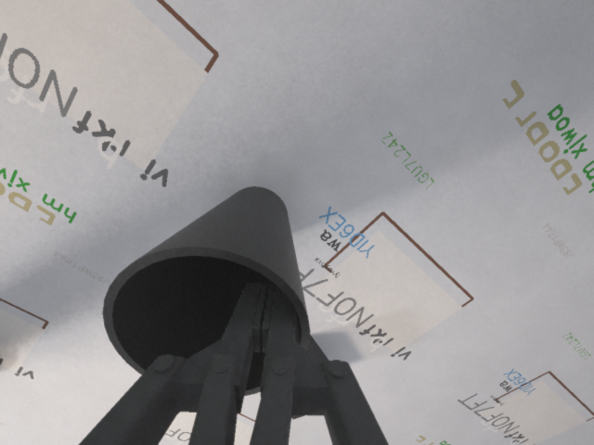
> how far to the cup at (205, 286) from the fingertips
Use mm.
51 mm
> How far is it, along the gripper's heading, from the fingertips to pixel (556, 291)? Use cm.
9.7 cm
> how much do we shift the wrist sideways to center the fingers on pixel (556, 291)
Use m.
right 0.254 m
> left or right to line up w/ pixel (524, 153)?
right
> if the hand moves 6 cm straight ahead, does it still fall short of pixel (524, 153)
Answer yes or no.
yes
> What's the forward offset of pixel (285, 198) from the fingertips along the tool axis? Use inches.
3.6 in
